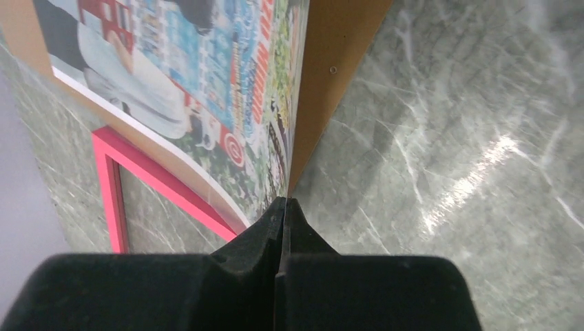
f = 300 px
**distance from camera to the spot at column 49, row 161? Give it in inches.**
20.7 in

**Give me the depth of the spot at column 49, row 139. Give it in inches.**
18.8 in

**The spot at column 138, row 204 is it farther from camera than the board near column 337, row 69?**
yes

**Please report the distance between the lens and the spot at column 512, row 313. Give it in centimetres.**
22.2 cm

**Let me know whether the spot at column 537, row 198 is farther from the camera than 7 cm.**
yes

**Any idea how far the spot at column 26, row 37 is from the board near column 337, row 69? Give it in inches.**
15.2 in

